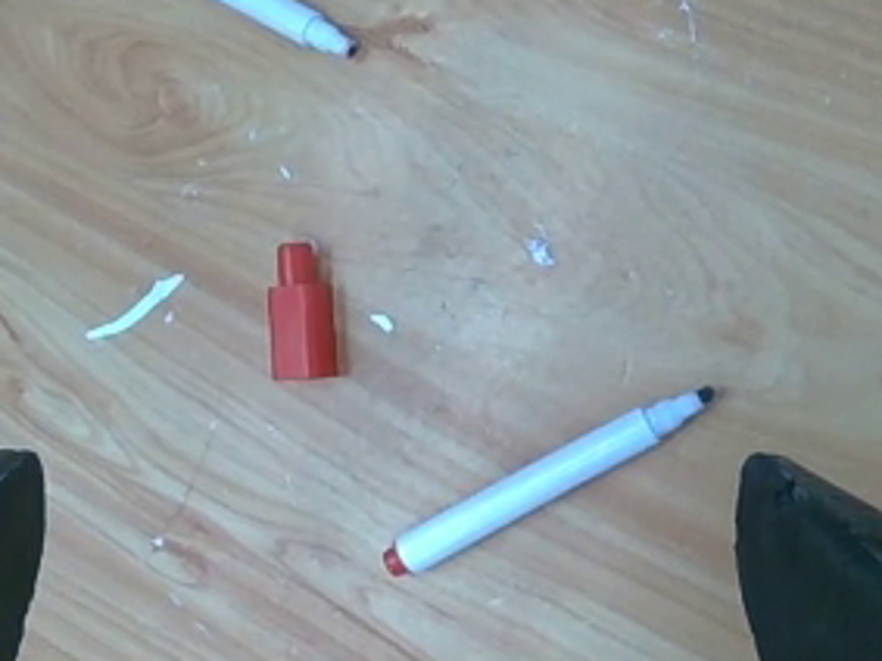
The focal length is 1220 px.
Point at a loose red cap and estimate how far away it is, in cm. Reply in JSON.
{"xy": [303, 313], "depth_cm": 29.4}
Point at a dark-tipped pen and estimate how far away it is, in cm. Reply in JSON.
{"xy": [546, 484], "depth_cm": 27.4}
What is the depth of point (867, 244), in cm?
25.7
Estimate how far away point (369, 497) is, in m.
0.298
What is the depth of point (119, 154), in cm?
32.9
